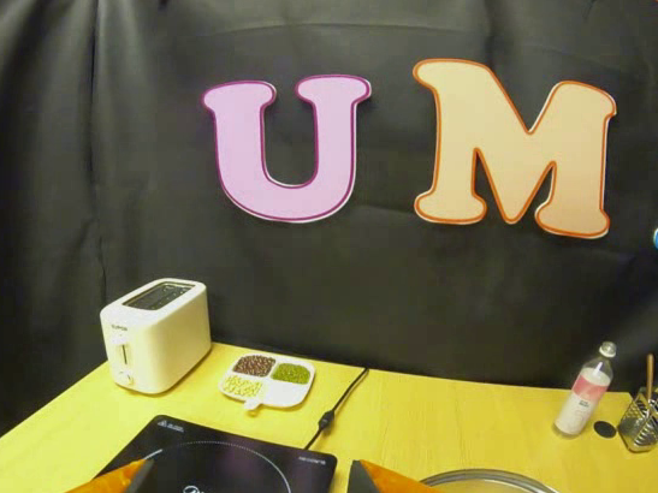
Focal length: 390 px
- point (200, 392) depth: 22.1 inches.
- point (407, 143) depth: 22.7 inches.
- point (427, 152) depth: 22.6 inches.
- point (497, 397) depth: 24.0 inches.
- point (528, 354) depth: 24.6 inches.
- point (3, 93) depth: 18.8 inches.
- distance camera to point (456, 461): 17.5 inches.
